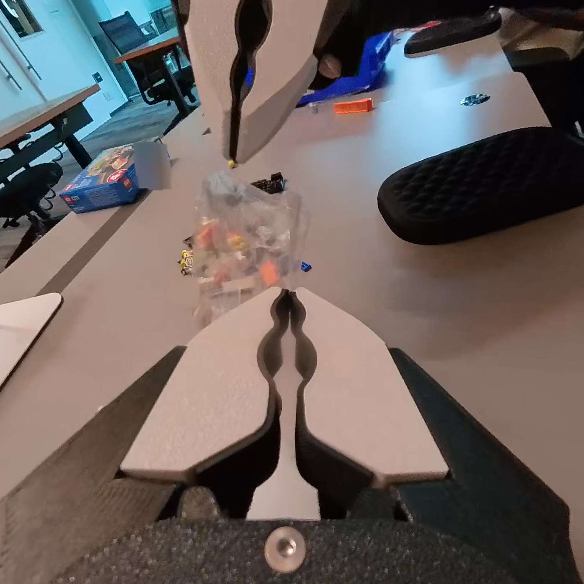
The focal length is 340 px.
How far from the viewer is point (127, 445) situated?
6.5 centimetres

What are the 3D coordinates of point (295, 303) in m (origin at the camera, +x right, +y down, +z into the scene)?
(0.001, 0.005, 0.116)

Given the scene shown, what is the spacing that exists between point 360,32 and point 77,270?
1.474ft

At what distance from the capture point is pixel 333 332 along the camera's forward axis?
10.1cm

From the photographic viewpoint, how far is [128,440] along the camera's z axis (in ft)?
0.217

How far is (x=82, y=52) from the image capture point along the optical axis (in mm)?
5249

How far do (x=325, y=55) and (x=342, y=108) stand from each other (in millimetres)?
458

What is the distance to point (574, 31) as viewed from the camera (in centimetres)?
64.1

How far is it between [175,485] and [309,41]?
175 millimetres

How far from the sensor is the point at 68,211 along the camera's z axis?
2.979m

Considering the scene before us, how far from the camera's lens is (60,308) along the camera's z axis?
1.336 ft

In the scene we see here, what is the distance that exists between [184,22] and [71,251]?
1.540 feet

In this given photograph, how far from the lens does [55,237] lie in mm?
585

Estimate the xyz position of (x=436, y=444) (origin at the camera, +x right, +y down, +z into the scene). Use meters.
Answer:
(0.029, 0.032, 0.067)

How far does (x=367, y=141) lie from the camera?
0.491m

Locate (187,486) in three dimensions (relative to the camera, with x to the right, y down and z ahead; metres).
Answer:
(-0.019, 0.036, 0.059)
